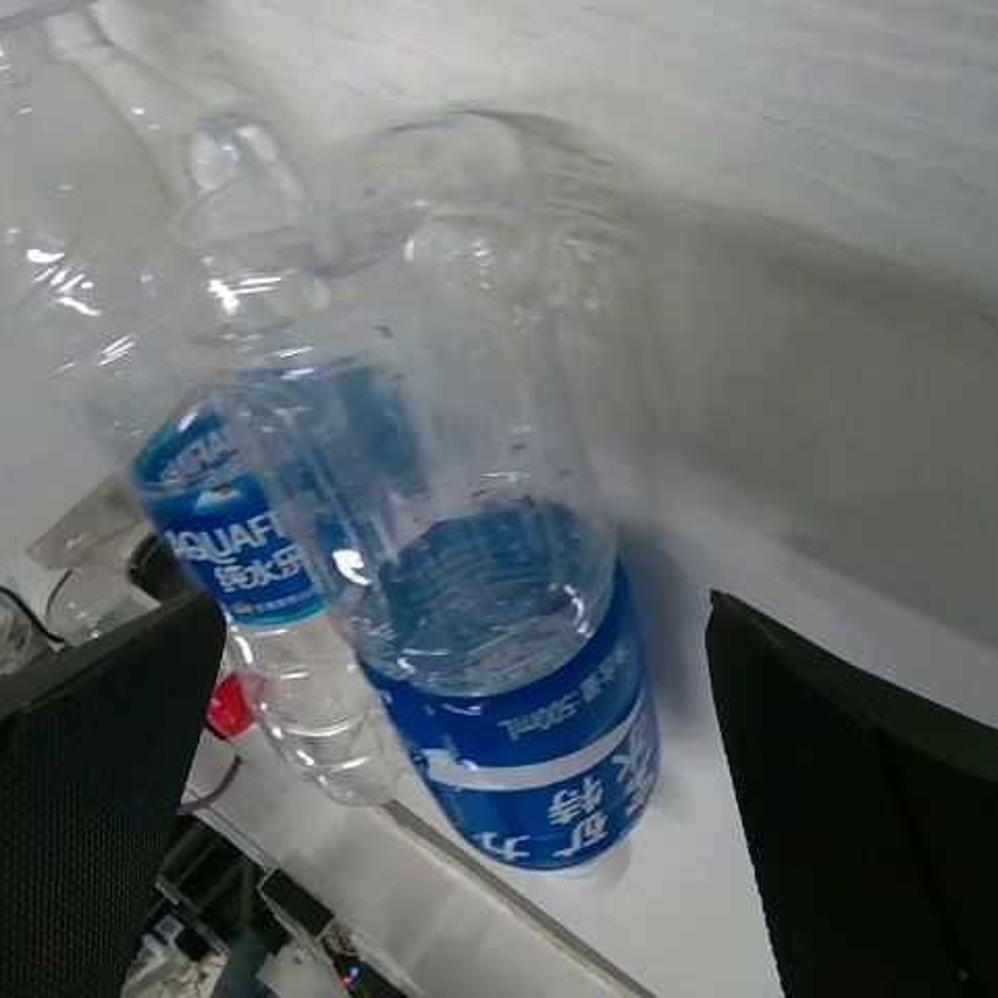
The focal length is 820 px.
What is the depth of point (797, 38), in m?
0.106
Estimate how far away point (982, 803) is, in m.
0.064
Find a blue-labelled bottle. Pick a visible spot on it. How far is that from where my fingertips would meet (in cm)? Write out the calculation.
Where the fingertips would meet: pixel (462, 602), depth ≈ 14.9 cm
Blue-labelled bottle: pixel (477, 666), depth ≈ 15.9 cm
Forward = object depth - fingertip depth = 15.9 - 14.9 = 1.0 cm
Right of the fingertips ≈ 0.2 cm
Down from the fingertips ≈ 1.4 cm
Total distance = √(forward² + right² + down²) = √(1.0² + 0.2² + 1.4²) = 1.7 cm
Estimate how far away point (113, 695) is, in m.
0.108
